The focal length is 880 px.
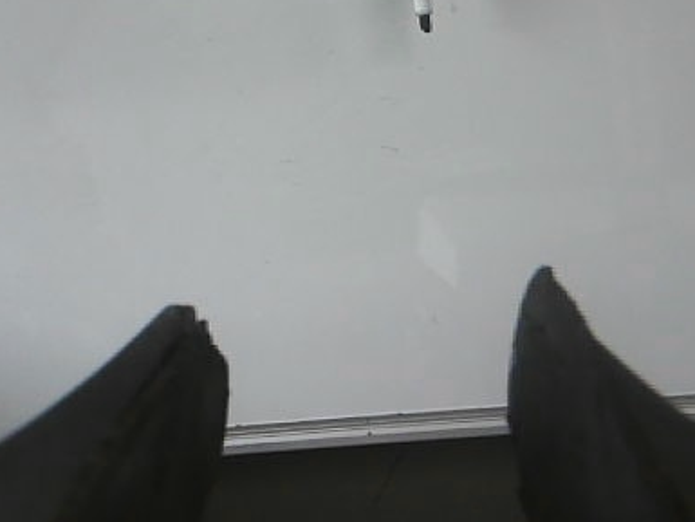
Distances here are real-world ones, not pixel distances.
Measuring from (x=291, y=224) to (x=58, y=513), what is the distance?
34.9 cm

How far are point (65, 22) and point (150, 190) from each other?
0.276ft

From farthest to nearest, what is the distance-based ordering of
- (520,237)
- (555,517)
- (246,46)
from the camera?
(520,237) → (246,46) → (555,517)

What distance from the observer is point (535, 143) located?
1.311ft

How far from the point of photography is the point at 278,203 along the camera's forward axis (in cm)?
41.4

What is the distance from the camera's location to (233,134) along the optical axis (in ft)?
1.294

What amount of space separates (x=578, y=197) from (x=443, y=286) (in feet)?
0.259

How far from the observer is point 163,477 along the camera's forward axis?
96 millimetres

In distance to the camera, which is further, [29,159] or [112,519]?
[29,159]

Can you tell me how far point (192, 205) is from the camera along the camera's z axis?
0.413 m

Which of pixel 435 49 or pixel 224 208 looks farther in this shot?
pixel 224 208

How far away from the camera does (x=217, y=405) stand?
0.119 meters

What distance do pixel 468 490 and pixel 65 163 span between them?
0.895 ft

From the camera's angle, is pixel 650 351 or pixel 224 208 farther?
pixel 650 351

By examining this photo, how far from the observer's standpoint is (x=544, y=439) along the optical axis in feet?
0.354

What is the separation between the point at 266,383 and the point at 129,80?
6.94 inches

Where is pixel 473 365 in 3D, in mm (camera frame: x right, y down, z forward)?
(66, 54, 469)

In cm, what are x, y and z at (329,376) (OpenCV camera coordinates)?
(-0.9, 5.9, 47.0)

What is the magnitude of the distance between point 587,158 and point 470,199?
57mm

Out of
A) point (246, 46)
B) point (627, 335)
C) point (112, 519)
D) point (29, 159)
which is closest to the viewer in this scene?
point (112, 519)

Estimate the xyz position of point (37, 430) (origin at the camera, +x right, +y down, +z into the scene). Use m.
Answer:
(-0.029, 0.016, 0.087)

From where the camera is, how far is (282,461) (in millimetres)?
489

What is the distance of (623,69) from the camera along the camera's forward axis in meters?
0.381
